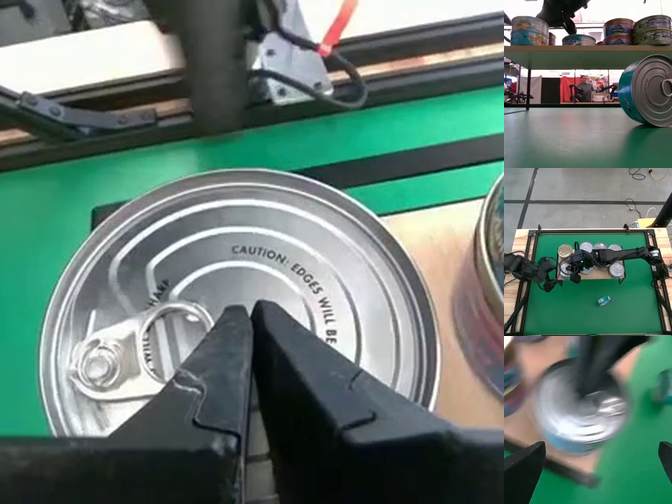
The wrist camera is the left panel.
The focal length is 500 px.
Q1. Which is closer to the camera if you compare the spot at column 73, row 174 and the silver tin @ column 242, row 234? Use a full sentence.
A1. Of the spot at column 73, row 174 and the silver tin @ column 242, row 234, the shallower in depth is the silver tin @ column 242, row 234.

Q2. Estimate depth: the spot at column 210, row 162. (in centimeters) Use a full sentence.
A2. Measured from the camera, the spot at column 210, row 162 is 31.8 cm away.

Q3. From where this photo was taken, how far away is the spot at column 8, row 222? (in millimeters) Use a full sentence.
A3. From where the picture was taken, the spot at column 8, row 222 is about 310 mm away.

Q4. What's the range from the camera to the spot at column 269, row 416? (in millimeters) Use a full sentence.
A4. The distance from the camera to the spot at column 269, row 416 is 93 mm.

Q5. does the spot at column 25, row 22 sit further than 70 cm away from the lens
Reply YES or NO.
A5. NO

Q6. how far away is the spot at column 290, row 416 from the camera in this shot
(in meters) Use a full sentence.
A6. The range from the camera to the spot at column 290, row 416 is 0.081 m.

